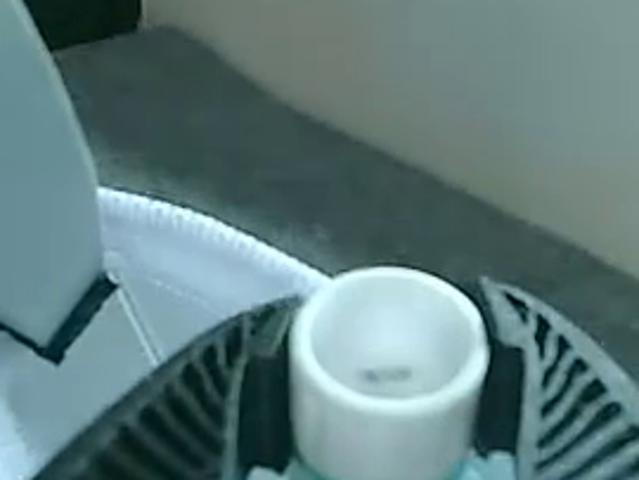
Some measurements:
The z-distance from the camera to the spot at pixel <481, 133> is 57.8 centimeters.
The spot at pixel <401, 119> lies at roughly 61.9 centimeters from the camera.
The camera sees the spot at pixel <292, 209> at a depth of 56.6 centimeters.
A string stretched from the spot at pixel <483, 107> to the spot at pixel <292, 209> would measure 11.7 centimeters.
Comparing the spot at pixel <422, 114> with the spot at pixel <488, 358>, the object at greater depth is the spot at pixel <422, 114>.
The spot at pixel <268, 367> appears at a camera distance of 11.1 centimeters.
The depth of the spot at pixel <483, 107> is 57.0 centimeters.
